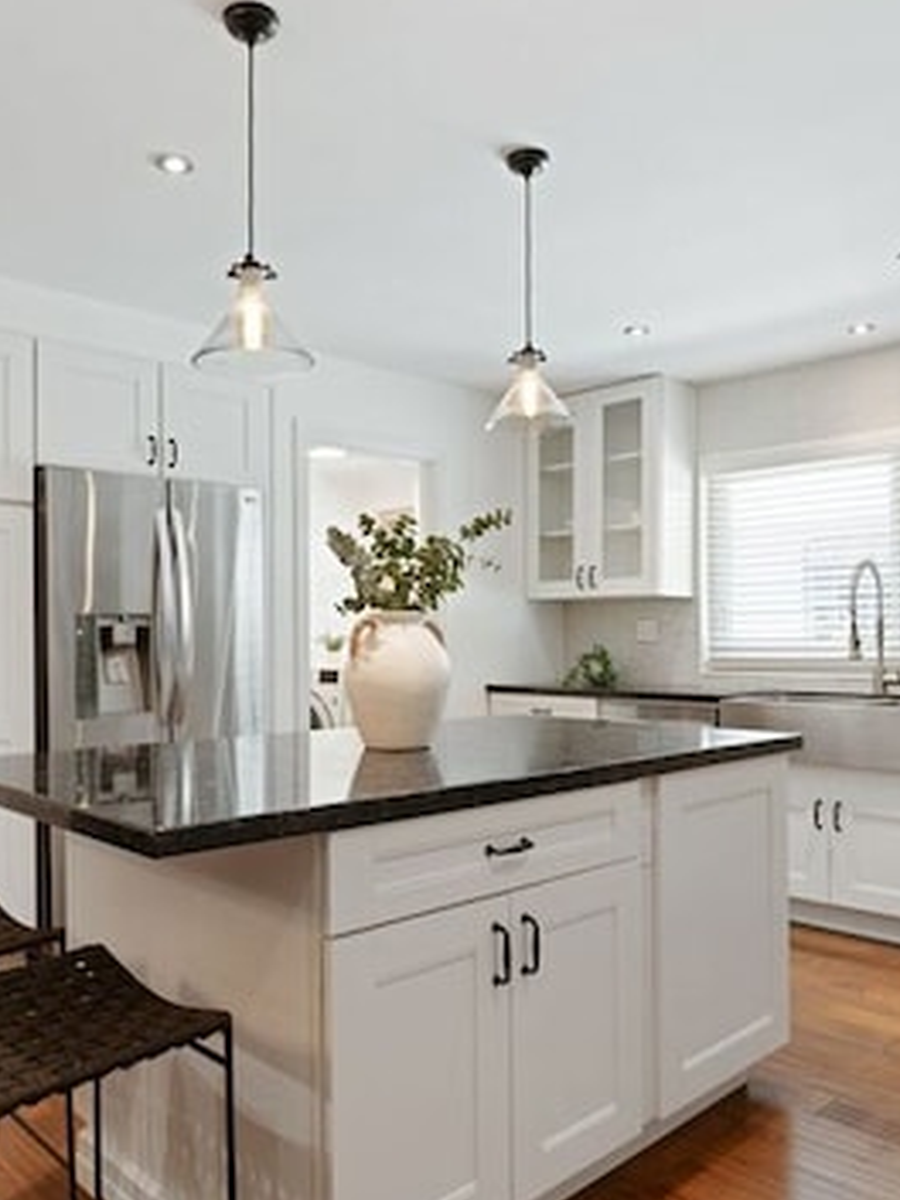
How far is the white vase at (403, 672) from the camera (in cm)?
232.8
